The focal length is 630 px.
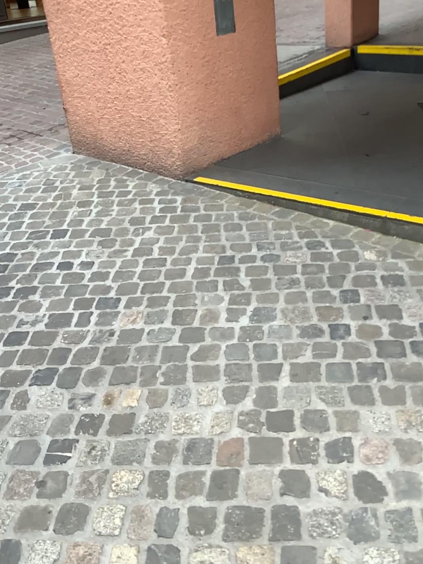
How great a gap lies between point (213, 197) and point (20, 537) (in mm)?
1984

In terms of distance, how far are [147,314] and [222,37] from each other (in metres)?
1.83

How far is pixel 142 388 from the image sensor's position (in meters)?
2.16

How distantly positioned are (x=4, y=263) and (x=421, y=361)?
1878 millimetres

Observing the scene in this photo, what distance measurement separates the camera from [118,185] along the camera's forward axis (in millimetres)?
3555

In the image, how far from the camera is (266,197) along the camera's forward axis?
3187 millimetres

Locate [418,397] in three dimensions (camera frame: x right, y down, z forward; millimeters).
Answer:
(648, 360, 1979)

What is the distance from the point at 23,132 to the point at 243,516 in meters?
3.72

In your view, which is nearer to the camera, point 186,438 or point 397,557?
point 397,557

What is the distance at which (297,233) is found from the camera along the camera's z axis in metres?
2.88

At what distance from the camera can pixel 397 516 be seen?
165 cm

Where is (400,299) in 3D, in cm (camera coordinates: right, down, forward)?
(72, 7, 239)

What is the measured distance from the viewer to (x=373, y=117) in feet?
14.0

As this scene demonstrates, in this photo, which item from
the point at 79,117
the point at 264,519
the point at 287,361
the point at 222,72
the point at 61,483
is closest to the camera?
the point at 264,519

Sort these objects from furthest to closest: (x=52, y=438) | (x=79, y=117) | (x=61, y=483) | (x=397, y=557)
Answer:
(x=79, y=117), (x=52, y=438), (x=61, y=483), (x=397, y=557)

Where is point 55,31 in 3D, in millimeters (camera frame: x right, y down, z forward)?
(-921, -1480, 3681)

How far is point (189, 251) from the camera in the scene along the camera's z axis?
286 cm

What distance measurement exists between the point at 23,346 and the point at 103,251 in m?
0.69

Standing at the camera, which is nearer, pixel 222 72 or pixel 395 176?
pixel 395 176

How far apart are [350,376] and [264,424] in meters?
0.34

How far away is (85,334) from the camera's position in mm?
2425

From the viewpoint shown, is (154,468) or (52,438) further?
(52,438)

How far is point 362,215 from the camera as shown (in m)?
2.87
